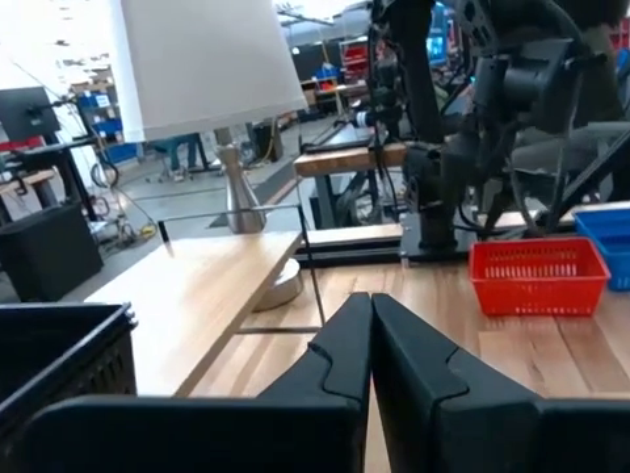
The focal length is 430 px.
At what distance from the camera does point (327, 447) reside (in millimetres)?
34

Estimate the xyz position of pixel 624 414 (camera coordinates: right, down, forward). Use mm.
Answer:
(25, 15, 33)

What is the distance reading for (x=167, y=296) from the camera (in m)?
0.43

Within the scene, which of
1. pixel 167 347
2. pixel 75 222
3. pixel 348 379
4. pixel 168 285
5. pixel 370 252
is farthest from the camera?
pixel 75 222

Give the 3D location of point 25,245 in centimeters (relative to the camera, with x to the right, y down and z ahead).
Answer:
(-202.0, 6.0, 306.7)

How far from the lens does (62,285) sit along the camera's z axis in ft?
10.73

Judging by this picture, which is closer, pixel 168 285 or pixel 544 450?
pixel 544 450

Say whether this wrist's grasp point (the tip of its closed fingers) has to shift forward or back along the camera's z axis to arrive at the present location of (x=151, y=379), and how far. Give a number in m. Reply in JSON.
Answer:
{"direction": "forward", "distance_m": 0.191}

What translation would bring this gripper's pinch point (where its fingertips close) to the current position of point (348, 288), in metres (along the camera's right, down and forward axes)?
(0.038, 0.063, 0.567)

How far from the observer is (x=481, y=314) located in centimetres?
53.5

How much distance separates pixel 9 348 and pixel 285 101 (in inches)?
15.91

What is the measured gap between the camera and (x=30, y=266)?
10.169 feet

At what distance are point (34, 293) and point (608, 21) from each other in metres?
3.68

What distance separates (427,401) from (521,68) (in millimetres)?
439

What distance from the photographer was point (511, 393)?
57mm

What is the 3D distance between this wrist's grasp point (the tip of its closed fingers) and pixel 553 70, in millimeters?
377

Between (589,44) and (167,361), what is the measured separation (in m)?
0.45

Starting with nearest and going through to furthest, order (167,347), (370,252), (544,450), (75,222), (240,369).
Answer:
(544,450), (167,347), (240,369), (370,252), (75,222)

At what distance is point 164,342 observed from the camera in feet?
1.12

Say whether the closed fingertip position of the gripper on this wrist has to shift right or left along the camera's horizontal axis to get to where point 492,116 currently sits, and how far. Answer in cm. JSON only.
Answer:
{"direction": "right", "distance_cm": 17.7}

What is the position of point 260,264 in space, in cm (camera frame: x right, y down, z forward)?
(-5.6, 3.0, 45.2)

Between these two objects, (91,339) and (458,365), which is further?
(91,339)

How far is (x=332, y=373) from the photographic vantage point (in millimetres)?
64

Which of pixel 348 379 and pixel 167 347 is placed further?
pixel 167 347

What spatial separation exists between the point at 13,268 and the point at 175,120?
10.924ft

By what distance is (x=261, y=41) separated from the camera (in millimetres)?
557

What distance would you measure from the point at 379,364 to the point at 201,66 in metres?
0.51
